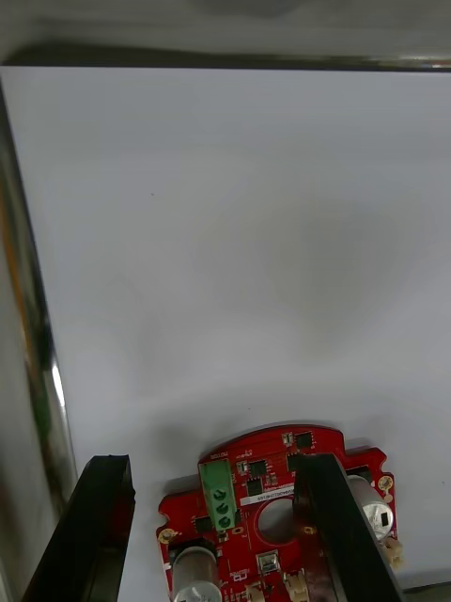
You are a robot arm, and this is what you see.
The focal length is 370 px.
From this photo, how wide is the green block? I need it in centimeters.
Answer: 1.0 cm
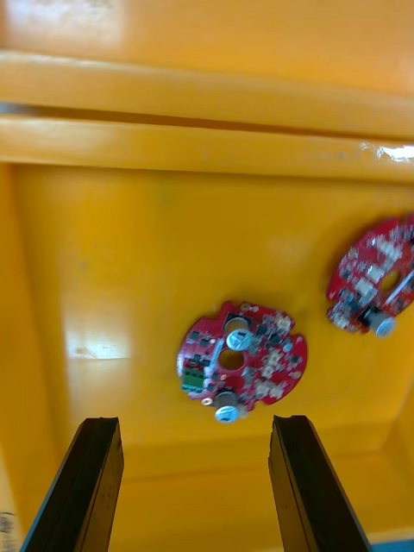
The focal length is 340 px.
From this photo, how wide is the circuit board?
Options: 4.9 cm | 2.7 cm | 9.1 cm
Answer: 9.1 cm
